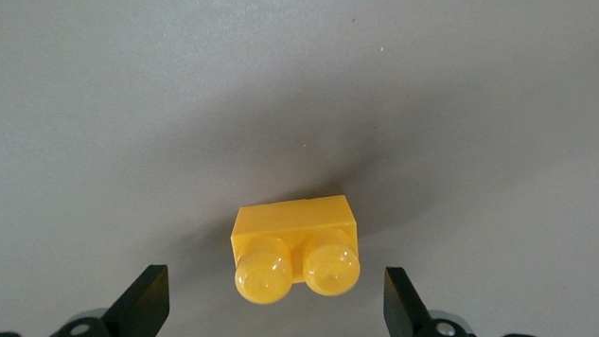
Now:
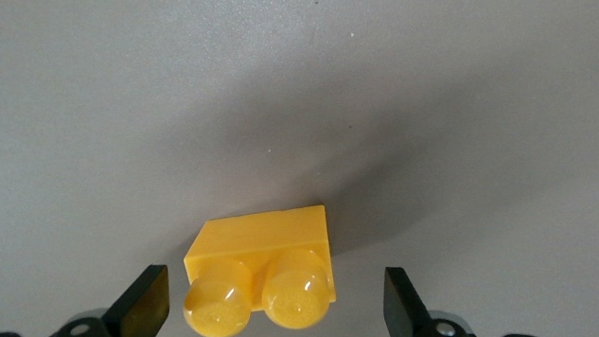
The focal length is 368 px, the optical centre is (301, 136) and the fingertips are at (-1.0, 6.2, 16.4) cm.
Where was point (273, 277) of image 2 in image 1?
[312, 250]
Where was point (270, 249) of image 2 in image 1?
[305, 229]
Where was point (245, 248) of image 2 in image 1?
[284, 228]
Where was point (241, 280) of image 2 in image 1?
[282, 255]
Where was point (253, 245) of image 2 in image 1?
[290, 226]
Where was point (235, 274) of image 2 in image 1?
[277, 249]
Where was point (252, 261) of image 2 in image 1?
[290, 239]
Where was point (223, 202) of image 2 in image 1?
[244, 193]
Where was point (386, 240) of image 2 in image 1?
[399, 227]
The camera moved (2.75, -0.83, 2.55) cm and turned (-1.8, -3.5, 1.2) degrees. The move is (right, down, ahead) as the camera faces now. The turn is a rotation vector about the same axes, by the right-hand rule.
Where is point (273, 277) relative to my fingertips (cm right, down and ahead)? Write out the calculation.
In image 1: (312, 250)
Lens distortion: small
With the camera's turn undone = (312, 250) rotated by (1.8, 3.5, -1.2) degrees = (337, 237)
Shift in x = 337 - 273 = 64 px
Pixels from centre = 337 - 301 = 36 px
Depth = (focal length · move right - pixels from centre · move ahead) / shift = (368 · 2.75 - 36 · 2.55) / 64 = (1012 - 91.8) / 64 = 920.2 / 64 = 14.4 cm
Right of the camera = (x - centre x) · depth / focal length = (273 - 301) · 14.4 / 368 = -1.1 cm
Down from the camera = (y - centre y) · depth / focal length = (277 - 136) · 14.4 / 368 = 5.5 cm
Offset = (right, down, depth) - fingertips = (-1.1, 5.5, 14.4) - (-1.0, 6.2, 16.4) = (-0.1, -0.7, -2.0) cm
Between the fingers? yes
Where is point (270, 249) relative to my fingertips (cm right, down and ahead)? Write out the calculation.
In image 1: (305, 229)
Lens distortion: small
With the camera's turn undone = (305, 229) rotated by (1.8, 3.5, -1.2) degrees = (329, 217)
Shift in x = 329 - 270 = 59 px
Pixels from centre = 329 - 301 = 28 px
Depth = (focal length · move right - pixels from centre · move ahead) / shift = (368 · 2.75 - 28 · 2.55) / 59 = (1012 - 71.4) / 59 = 940.6 / 59 = 15.9 cm
Right of the camera = (x - centre x) · depth / focal length = (270 - 301) · 15.9 / 368 = -1.3 cm
Down from the camera = (y - centre y) · depth / focal length = (249 - 136) · 15.9 / 368 = 4.9 cm
Offset = (right, down, depth) - fingertips = (-1.3, 4.9, 15.9) - (-1.0, 6.2, 16.4) = (-0.3, -1.3, -0.5) cm
Between the fingers? maybe
